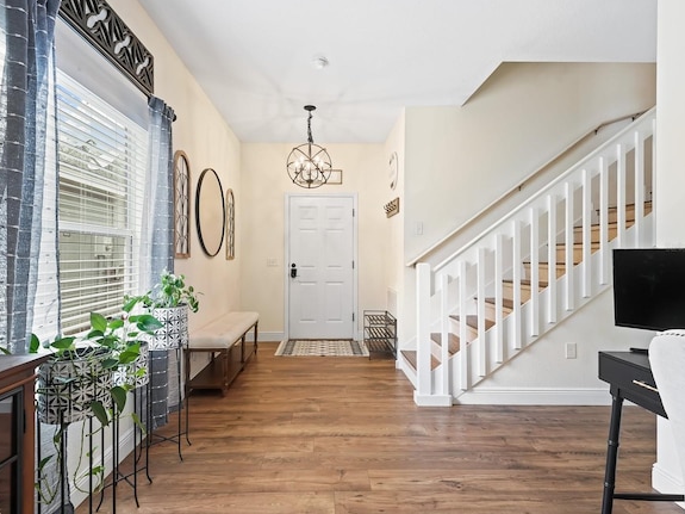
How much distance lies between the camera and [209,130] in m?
3.69

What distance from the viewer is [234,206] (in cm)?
480

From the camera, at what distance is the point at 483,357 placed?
308 cm

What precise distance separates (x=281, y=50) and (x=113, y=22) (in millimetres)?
1113

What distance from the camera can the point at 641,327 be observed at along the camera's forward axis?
184 cm

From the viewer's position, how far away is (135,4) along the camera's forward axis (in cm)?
220

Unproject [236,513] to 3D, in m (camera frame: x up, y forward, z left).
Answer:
(-1.14, 1.78, 0.47)

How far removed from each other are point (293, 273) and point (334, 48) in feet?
10.3

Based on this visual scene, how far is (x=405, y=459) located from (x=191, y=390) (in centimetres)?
186

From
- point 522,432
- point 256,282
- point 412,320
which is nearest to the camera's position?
point 522,432

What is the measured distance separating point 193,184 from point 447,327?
237 cm

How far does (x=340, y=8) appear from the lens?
2.29 m

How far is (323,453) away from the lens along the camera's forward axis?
229cm

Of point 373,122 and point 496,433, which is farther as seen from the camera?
point 373,122

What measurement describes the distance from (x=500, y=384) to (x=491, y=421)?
412 millimetres

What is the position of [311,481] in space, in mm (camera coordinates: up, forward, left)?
(-1134, 2032, 159)

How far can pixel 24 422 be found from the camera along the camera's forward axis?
1032mm

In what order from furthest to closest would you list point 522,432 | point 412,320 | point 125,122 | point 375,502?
point 412,320 → point 522,432 → point 125,122 → point 375,502

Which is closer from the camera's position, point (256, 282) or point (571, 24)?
point (571, 24)

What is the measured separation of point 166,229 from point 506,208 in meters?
3.10

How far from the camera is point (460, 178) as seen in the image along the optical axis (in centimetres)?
391

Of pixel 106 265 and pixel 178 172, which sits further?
pixel 178 172

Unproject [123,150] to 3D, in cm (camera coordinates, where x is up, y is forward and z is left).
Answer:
(62, 224, 127)
